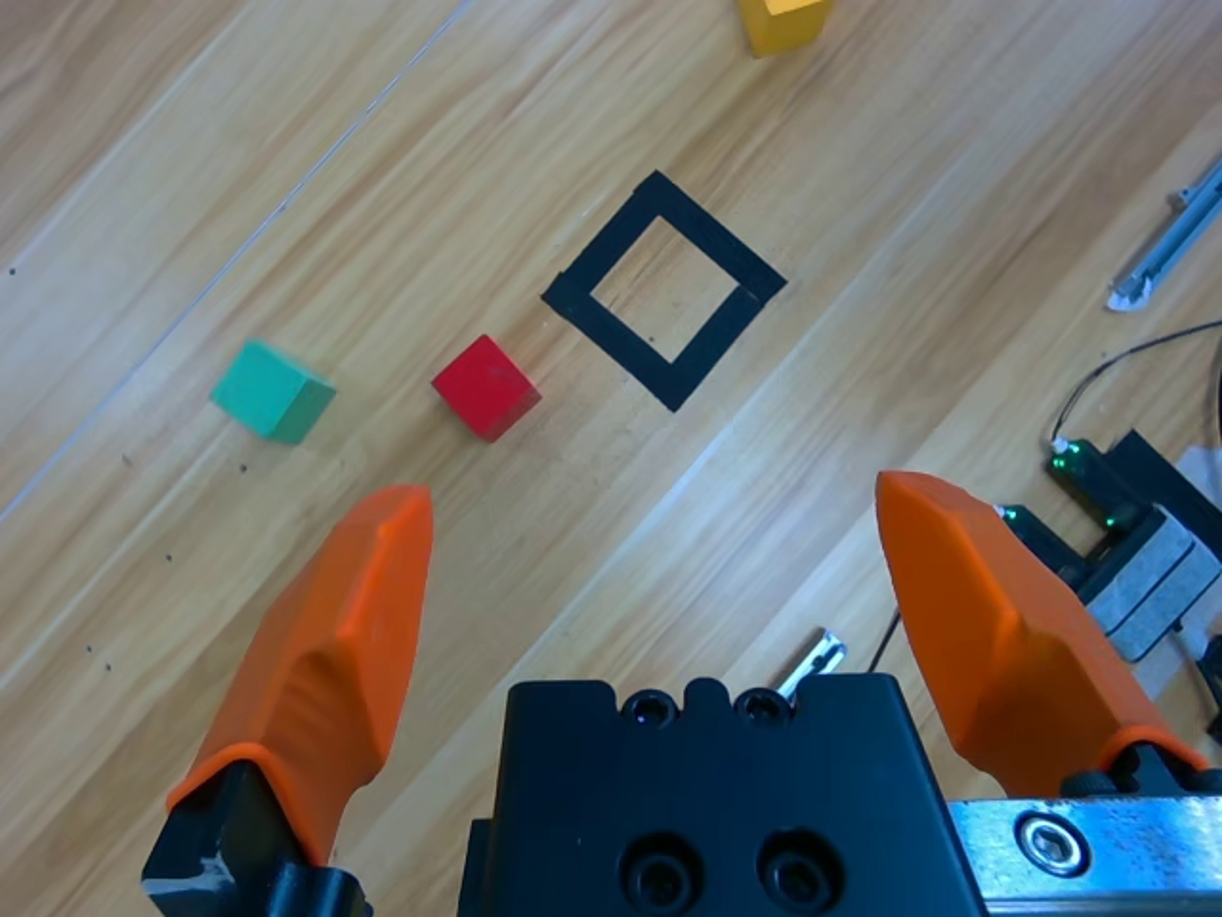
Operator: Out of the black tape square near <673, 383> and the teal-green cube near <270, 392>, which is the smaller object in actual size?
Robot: teal-green cube
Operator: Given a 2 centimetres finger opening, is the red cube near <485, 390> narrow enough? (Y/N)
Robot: N.
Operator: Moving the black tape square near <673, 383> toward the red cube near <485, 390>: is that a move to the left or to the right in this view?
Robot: left
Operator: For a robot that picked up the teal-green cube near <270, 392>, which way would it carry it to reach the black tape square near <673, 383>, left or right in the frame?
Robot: right
